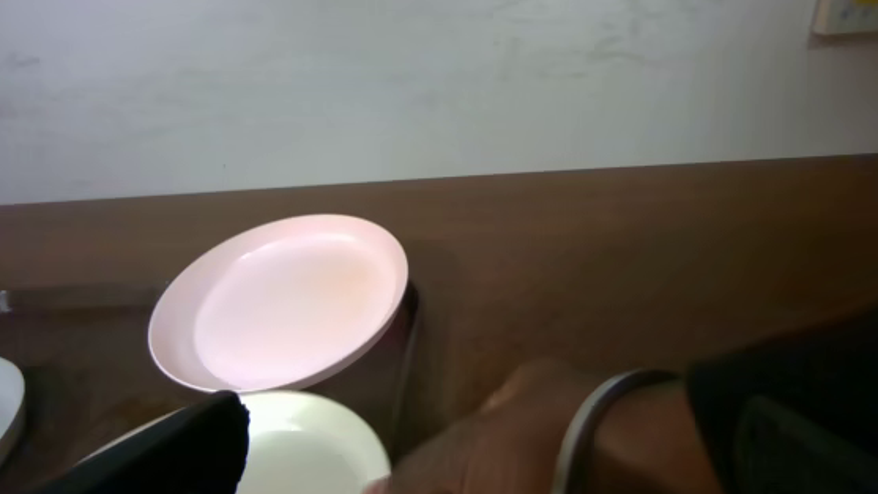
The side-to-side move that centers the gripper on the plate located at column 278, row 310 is 16.3 cm left.
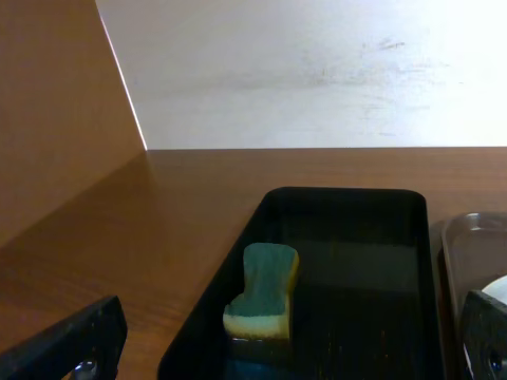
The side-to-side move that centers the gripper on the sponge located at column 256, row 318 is 3.1 cm left.
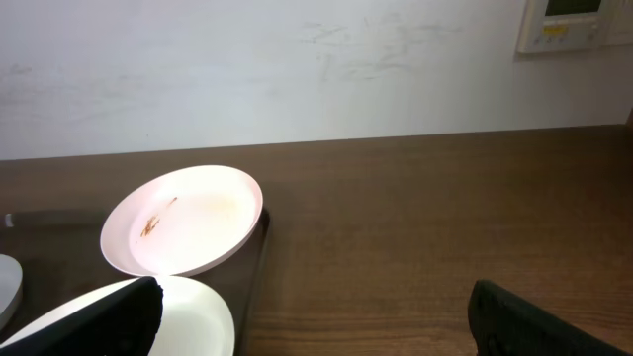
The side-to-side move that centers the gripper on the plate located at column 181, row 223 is 16.7 cm left.
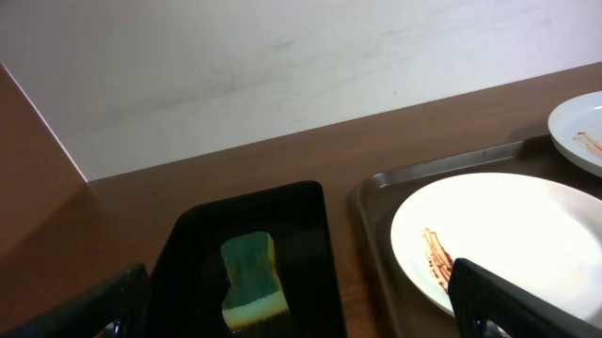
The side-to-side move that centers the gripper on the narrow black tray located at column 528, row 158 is 28.2 cm right.
